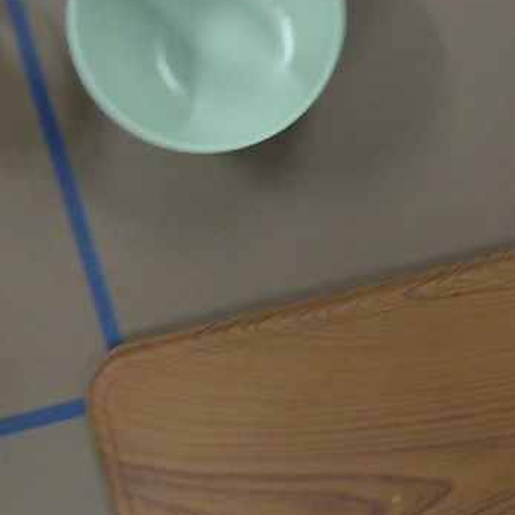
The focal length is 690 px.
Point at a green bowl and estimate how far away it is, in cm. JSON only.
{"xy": [205, 24], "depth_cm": 38.2}
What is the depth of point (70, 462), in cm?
38.6
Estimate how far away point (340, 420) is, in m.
0.359
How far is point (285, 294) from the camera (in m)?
0.377
